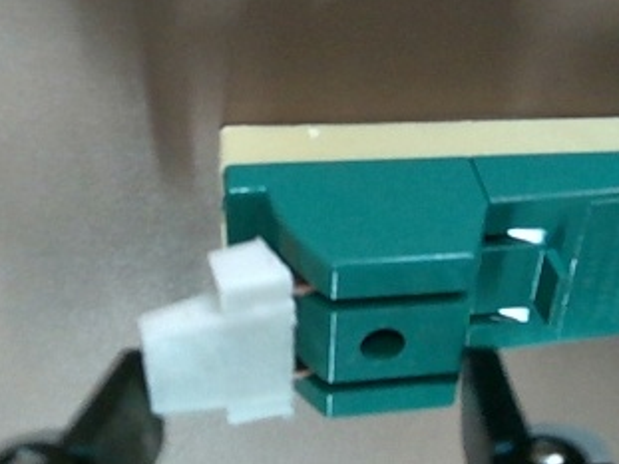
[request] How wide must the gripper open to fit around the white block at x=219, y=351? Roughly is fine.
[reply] 3 cm.
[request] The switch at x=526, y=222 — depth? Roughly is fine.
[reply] 15 cm.
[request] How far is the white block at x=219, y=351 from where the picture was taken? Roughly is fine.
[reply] 14 cm.
